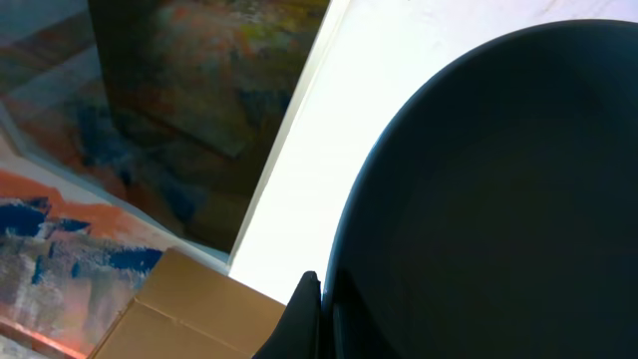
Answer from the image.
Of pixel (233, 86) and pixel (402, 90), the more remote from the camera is pixel (233, 86).
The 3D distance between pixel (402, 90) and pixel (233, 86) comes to 96.6 cm.
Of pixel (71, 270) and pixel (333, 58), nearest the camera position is pixel (333, 58).
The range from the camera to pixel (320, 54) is 46.8 cm.
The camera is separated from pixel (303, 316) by 6.6 cm.
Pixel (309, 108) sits 54.3 cm from the camera.
